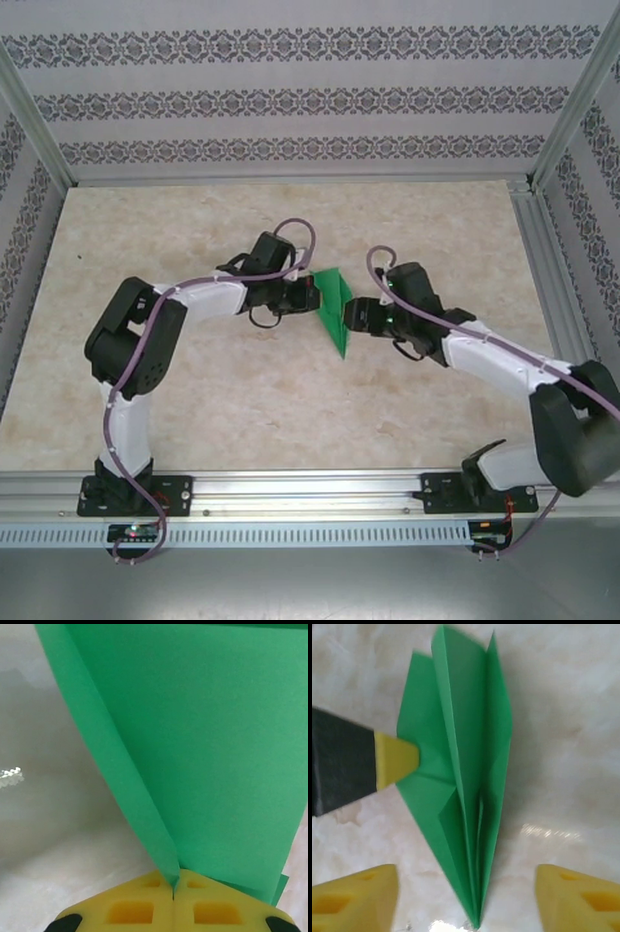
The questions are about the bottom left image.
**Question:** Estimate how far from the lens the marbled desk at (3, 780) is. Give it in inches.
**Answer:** 3.9 in

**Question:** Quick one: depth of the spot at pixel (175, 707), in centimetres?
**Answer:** 7.6 cm

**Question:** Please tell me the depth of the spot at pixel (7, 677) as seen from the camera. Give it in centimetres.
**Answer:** 9.9 cm

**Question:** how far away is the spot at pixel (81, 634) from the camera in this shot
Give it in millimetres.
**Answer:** 76 mm

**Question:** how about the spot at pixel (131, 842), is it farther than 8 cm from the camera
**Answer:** yes

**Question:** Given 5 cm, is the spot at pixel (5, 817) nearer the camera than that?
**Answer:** no

